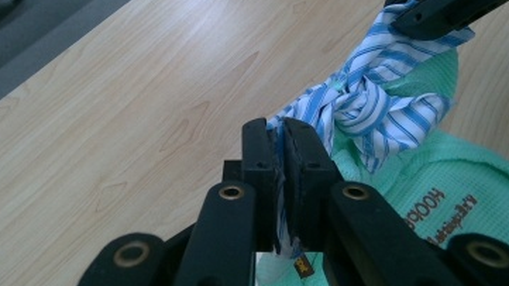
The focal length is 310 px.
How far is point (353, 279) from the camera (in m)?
0.063
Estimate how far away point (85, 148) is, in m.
0.273
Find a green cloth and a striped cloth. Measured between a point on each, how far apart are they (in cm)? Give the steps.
Green cloth: pixel (454, 189), depth ≈ 20.0 cm
Striped cloth: pixel (388, 123), depth ≈ 12.2 cm
Offset across the image ≈ 9.1 cm
Depth offset = 20.0 − 12.2 = 7.8 cm
Distance = √(offset across the image² + depth offset²) = √(9.1² + 7.8²) = 12.0 cm
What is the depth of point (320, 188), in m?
0.076
